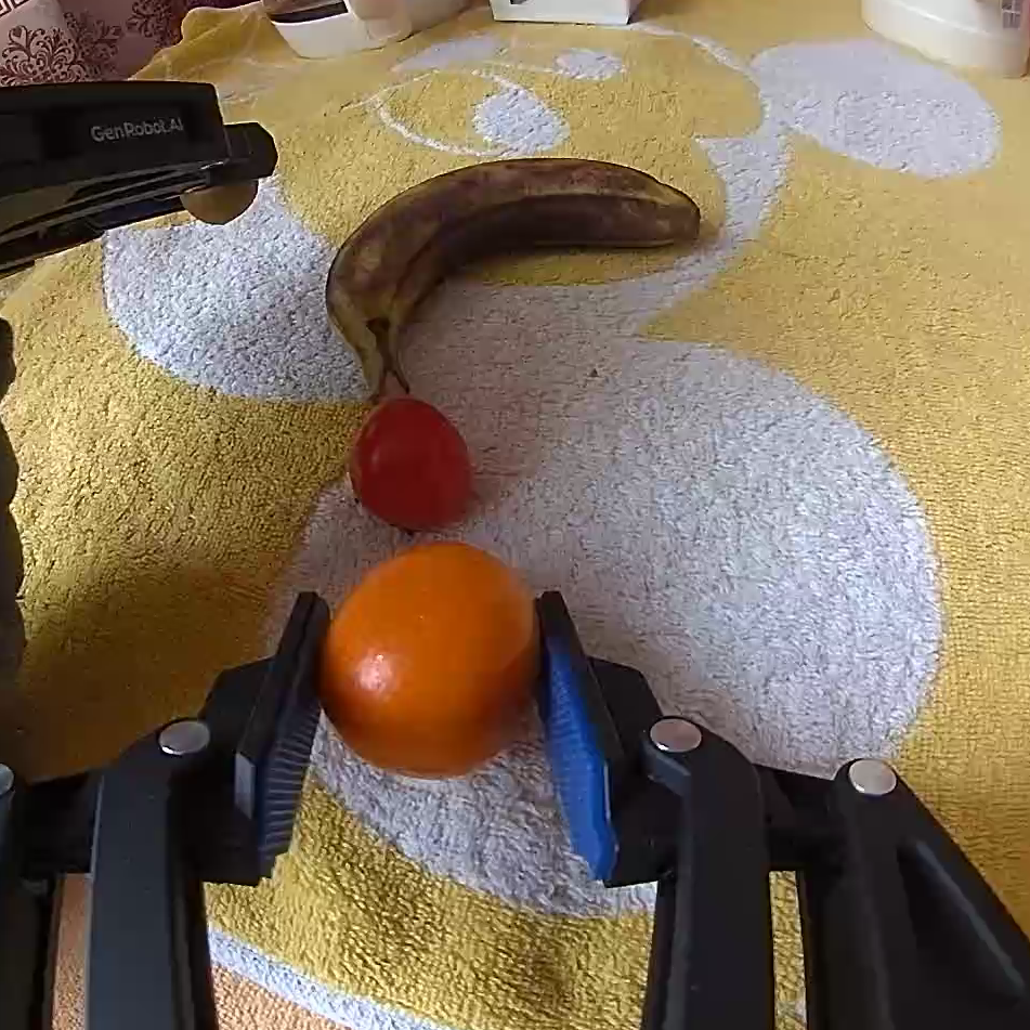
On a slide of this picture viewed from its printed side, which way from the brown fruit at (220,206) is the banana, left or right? right
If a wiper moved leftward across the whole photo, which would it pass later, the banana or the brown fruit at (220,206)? the brown fruit
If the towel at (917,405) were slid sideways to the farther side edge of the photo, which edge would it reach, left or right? left
